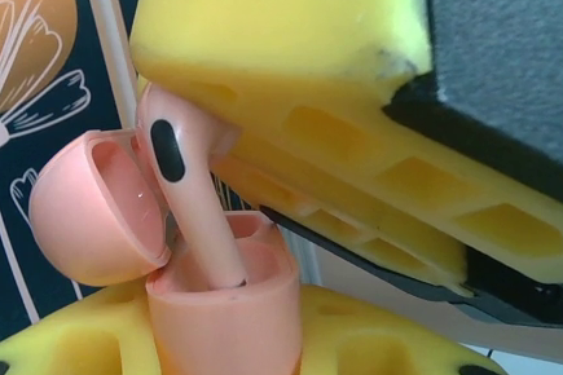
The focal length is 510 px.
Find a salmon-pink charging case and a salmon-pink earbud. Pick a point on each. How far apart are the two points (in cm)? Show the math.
Salmon-pink charging case: at (96, 202), depth ≈ 7.1 cm
Salmon-pink earbud: at (183, 136), depth ≈ 6.3 cm
Offset across the image ≈ 1.6 cm
Depth offset = 7.1 − 6.3 = 0.8 cm
Straight-line distance = √(offset across the image² + depth offset²) = √(1.6² + 0.8²) = 1.8 cm
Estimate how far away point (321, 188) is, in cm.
8.2
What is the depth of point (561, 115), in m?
0.04
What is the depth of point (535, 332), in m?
0.64
